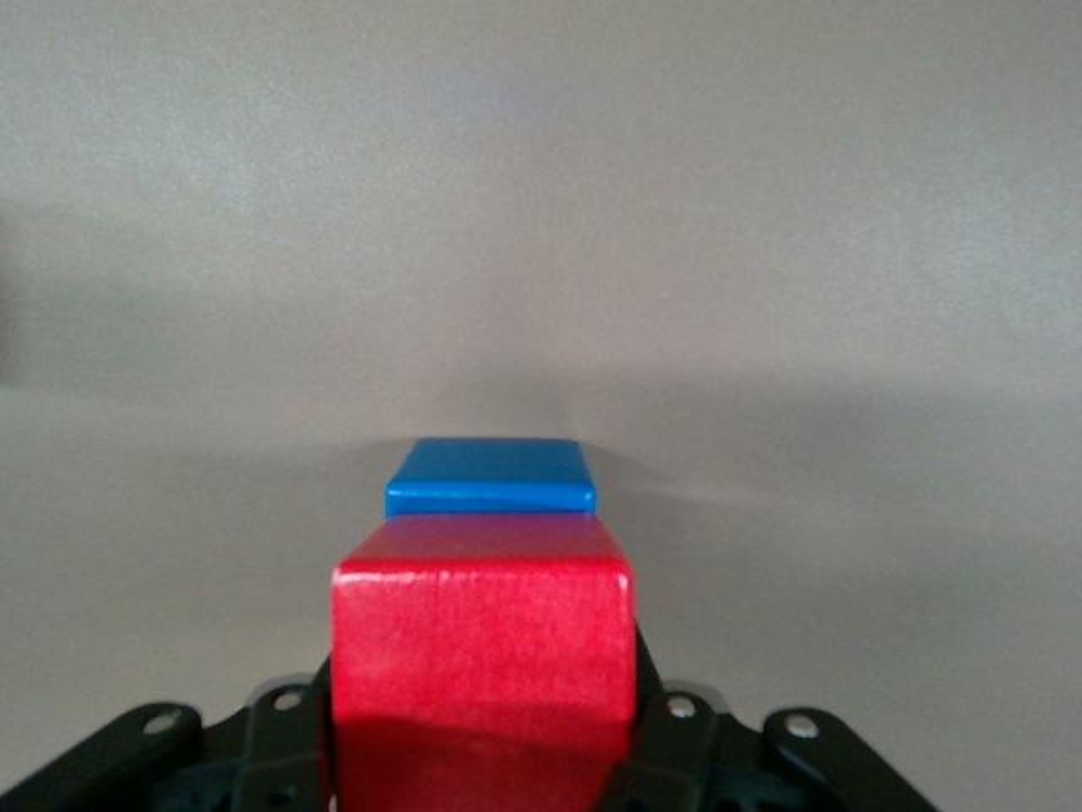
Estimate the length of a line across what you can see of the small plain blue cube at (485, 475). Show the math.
Actual span ≈ 4.8 cm
Edge pixels: (393, 478), (589, 473)
Span in pixels = √((589 − 393)² + (478 − 473)²) = 196 px
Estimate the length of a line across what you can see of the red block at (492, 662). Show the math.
Actual span ≈ 5.2 cm
Edge pixels: (332, 662), (633, 662)
Span in pixels = 633 − 332 = 301 px
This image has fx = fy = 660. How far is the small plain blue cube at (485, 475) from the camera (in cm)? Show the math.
Depth = focal length × actual span / span in pixels = 660 × 4.8 / 196 = 16.2 cm
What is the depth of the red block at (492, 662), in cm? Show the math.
Depth = focal length × actual span / span in pixels = 660 × 5.2 / 301 = 11.4 cm
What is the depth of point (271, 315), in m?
0.190
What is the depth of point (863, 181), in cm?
18.6
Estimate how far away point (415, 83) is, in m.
0.180
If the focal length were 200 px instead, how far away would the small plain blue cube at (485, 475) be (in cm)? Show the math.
Depth = focal length × actual span / span in pixels = 200 × 4.8 / 196 = 4.9 cm
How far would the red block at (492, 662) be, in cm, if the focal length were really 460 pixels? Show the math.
Depth = focal length × actual span / span in pixels = 460 × 5.2 / 301 = 7.9 cm
